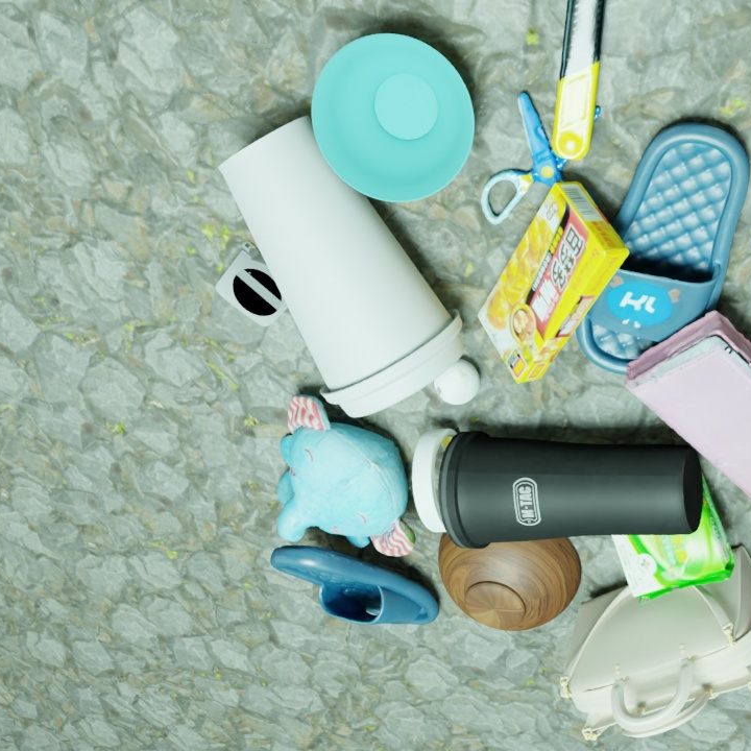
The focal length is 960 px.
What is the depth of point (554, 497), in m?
0.769
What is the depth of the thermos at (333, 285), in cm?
77.0
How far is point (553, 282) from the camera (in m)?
0.728
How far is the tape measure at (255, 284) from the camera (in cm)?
86.1
